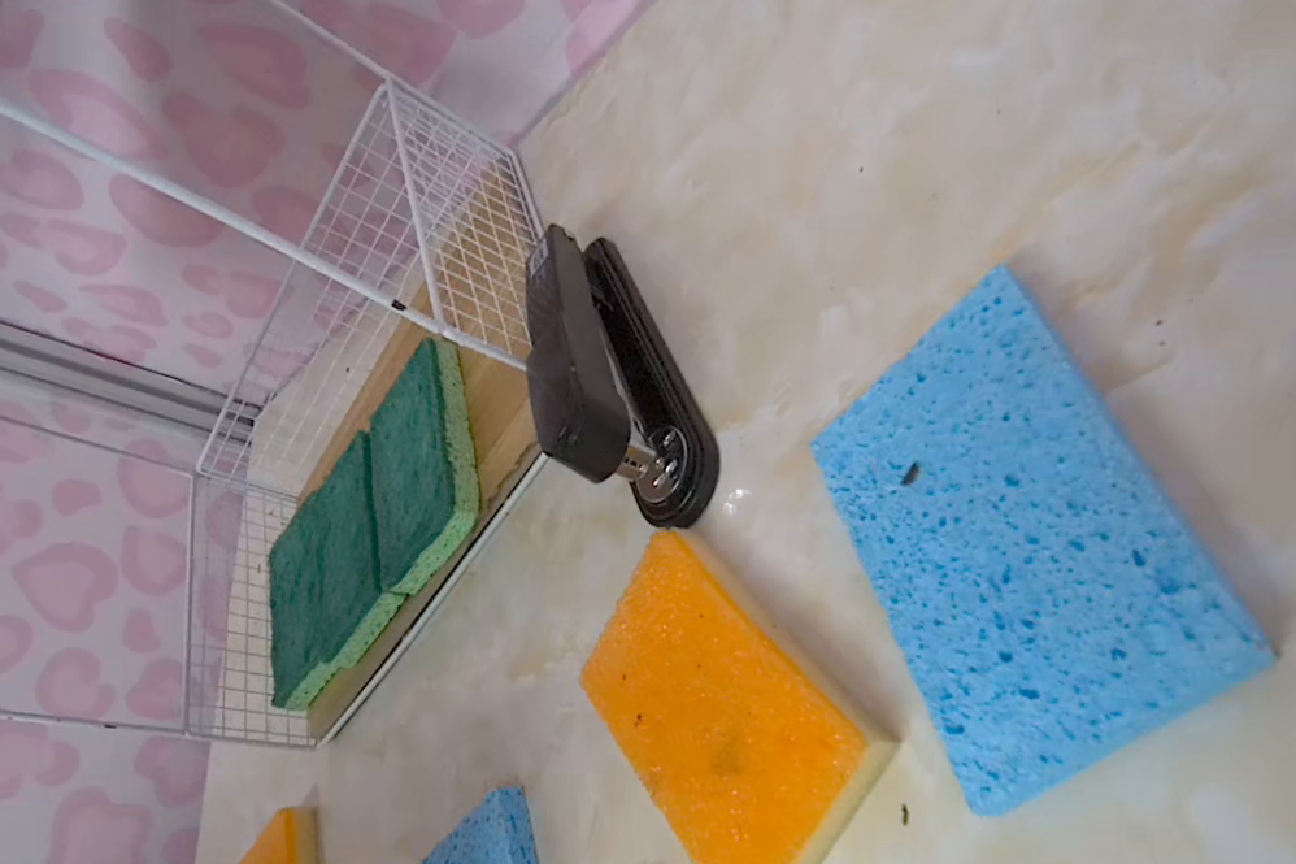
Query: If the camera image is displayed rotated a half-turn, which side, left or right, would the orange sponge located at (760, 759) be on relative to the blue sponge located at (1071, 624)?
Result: right
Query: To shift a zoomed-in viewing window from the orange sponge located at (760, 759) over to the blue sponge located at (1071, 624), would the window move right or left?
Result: right
